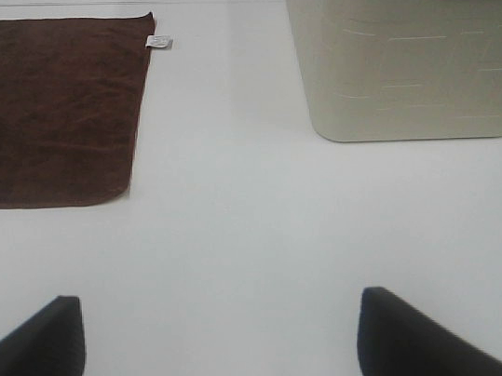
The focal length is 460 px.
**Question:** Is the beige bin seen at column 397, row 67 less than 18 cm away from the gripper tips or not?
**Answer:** no

